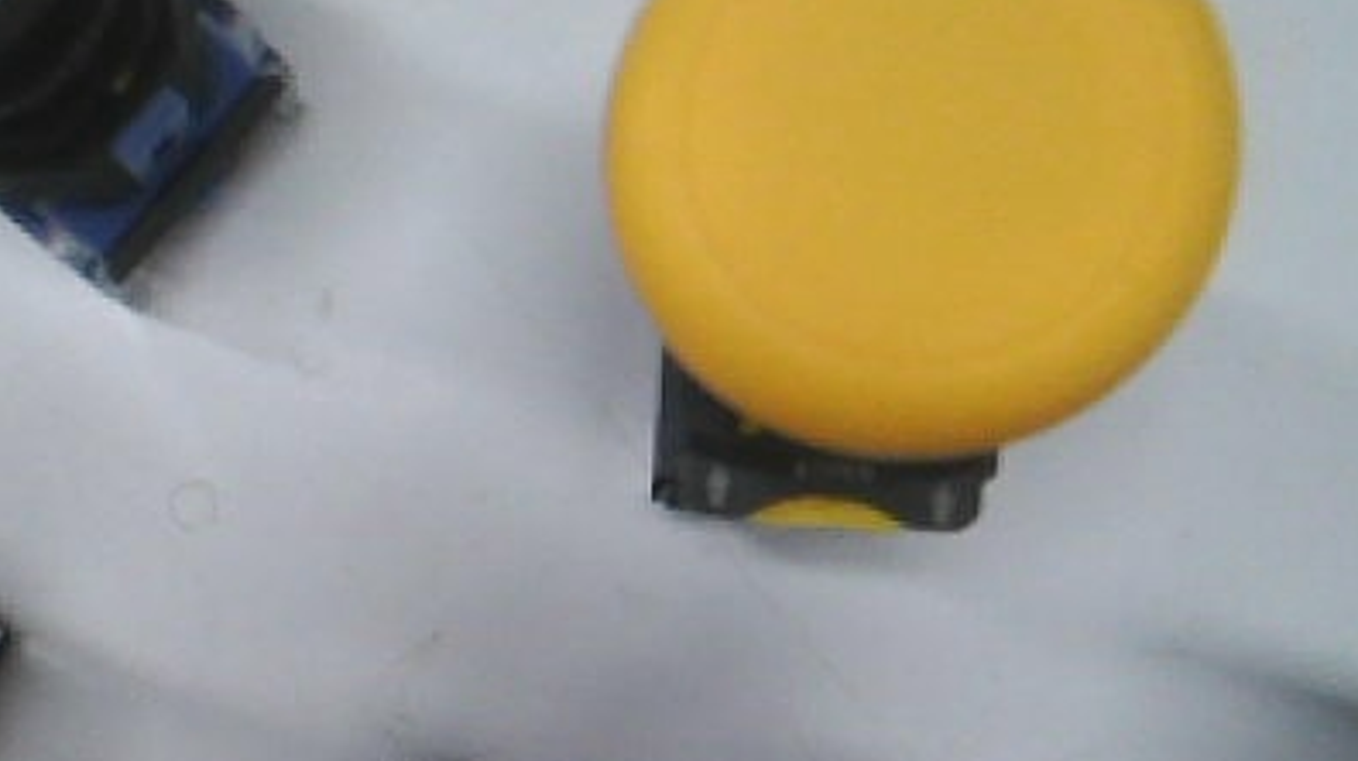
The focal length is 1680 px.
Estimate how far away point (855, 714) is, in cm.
17.4
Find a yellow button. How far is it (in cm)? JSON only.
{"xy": [920, 135], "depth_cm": 10.2}
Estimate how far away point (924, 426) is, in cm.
10.2
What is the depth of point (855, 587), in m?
0.175
